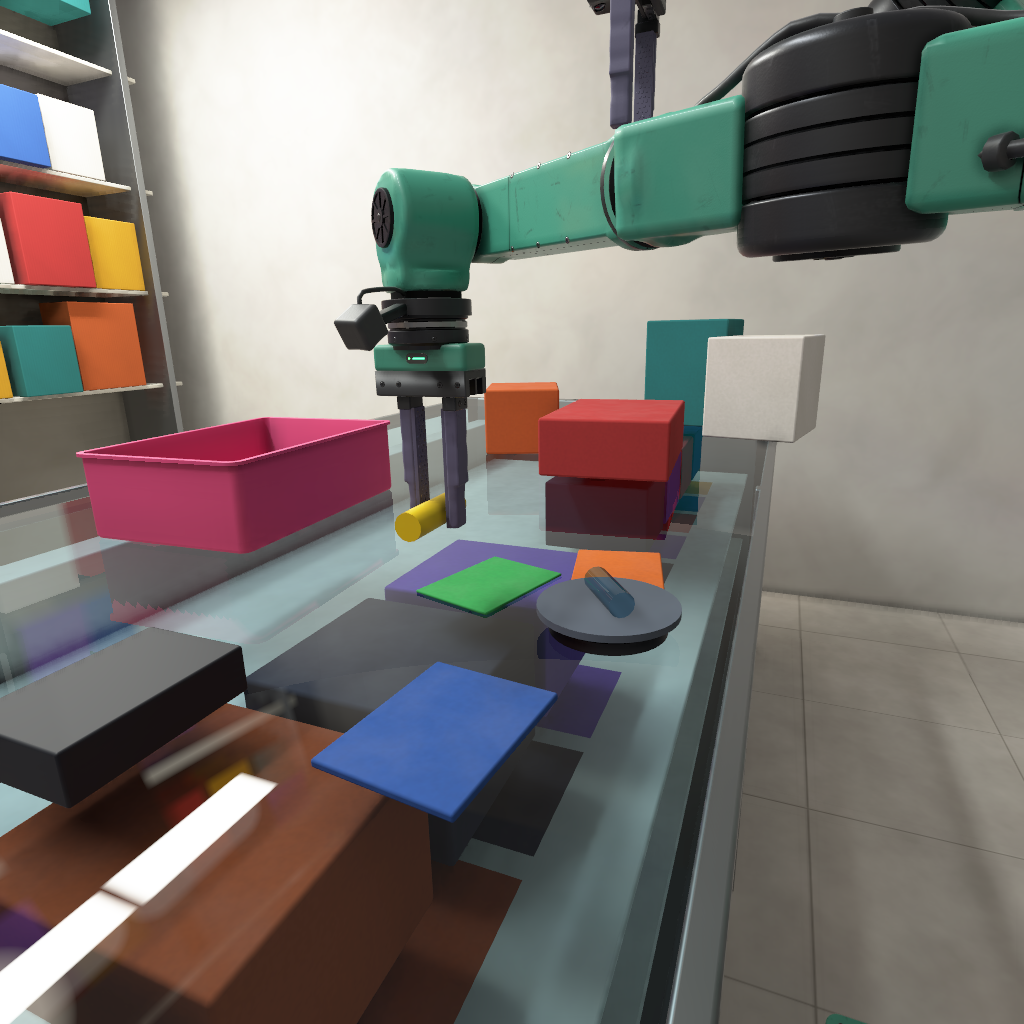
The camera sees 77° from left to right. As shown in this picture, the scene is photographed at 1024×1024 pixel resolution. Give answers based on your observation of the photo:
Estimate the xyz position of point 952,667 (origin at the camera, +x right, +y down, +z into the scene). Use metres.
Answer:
(1.459, 0.515, 2.134)

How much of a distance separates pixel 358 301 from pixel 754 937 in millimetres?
1338

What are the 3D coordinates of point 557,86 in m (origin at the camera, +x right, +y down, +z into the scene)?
(0.182, -1.698, 2.571)

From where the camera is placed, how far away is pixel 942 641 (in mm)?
2308

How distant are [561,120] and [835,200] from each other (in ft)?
9.015

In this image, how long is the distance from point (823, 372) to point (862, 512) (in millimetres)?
575

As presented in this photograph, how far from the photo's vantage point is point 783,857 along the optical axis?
4.550ft

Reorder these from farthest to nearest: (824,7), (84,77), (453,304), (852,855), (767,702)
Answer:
(84,77) > (824,7) > (767,702) > (852,855) > (453,304)

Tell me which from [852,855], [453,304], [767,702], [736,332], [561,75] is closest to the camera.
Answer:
[453,304]

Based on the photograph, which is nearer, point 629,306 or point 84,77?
point 629,306

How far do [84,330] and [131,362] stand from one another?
9.80 inches

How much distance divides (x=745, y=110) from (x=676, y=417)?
0.853 metres

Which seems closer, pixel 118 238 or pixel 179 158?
pixel 118 238

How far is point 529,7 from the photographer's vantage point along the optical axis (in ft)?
8.319

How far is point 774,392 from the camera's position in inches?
53.86

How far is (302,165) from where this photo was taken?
3.090m

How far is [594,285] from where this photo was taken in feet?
8.910

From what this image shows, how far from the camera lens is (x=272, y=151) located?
3.133 m

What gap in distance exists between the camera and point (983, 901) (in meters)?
1.272

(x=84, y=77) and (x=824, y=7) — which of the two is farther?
(x=84, y=77)

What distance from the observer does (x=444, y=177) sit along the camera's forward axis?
0.468 m

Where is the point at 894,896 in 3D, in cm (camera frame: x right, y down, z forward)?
(76.4, 76.8, 128.7)

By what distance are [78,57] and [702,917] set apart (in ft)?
13.170
